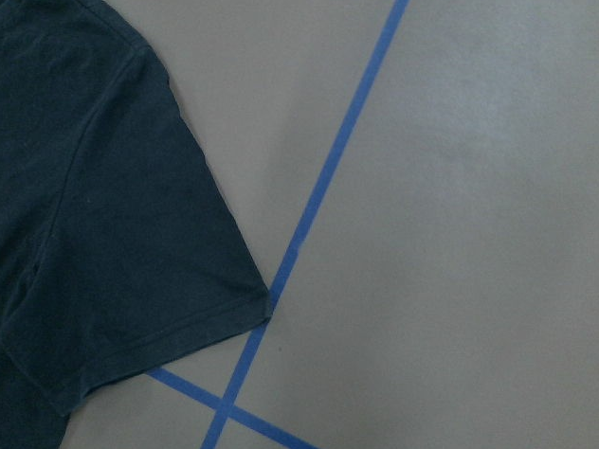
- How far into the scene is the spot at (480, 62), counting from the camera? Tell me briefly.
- Looks like 33.3 cm.
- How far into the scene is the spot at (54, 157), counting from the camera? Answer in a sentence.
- It's about 36.3 cm away.
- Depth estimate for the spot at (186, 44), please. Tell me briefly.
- Somewhere near 36.7 cm.
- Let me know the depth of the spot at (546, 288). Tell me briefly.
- Close to 30.8 cm.
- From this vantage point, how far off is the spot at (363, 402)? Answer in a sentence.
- It's roughly 31.5 cm from the lens.
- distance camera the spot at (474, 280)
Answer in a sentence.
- I'd estimate 31.6 cm.
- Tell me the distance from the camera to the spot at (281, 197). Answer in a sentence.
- It's roughly 34.2 cm from the lens.
